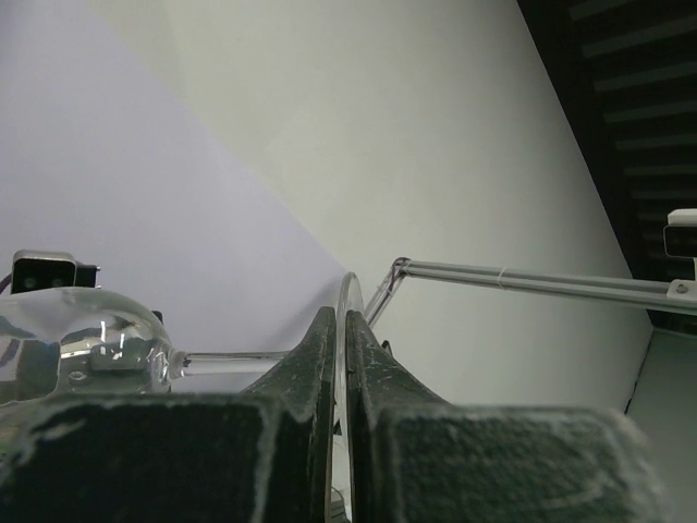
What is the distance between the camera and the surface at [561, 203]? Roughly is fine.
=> Measured from the camera, the surface at [561, 203] is 1.72 m away.
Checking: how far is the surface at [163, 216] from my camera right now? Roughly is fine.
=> The surface at [163, 216] appears at a camera distance of 0.81 m.
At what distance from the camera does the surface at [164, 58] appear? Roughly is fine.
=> Looking through the camera, the surface at [164, 58] is about 0.81 m away.
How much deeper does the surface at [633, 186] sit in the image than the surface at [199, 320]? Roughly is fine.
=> Behind the surface at [199, 320], at a greater camera distance, sits the surface at [633, 186], by 0.91 m.
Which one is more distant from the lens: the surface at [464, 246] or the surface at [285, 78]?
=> Comparing the surface at [285, 78] and the surface at [464, 246], the more distant object is the surface at [464, 246].
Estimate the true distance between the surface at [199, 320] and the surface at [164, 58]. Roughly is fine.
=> The straight-line distance between the surface at [199, 320] and the surface at [164, 58] is 0.52 m.
